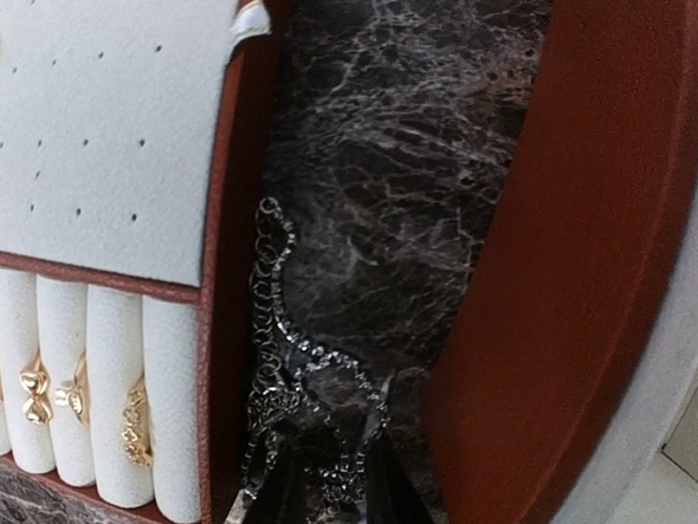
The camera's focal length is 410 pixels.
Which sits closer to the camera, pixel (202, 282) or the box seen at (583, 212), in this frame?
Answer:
The box seen at (583, 212) is closer.
